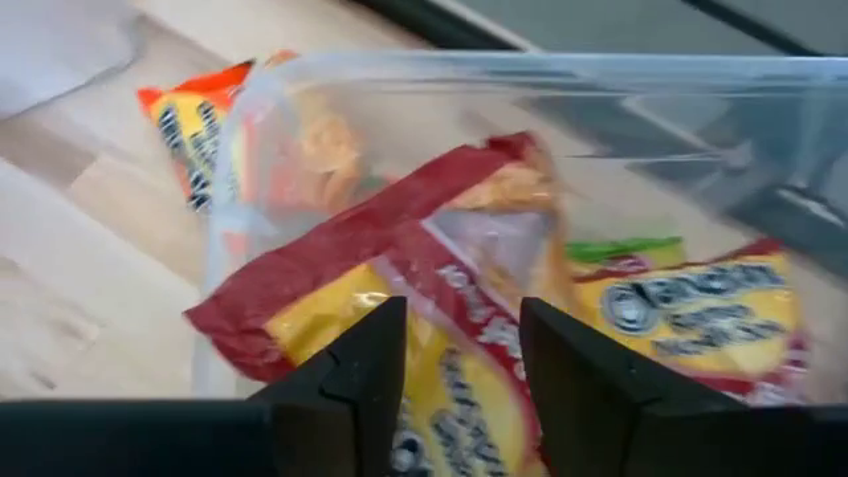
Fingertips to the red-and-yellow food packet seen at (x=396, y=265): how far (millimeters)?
23 millimeters.
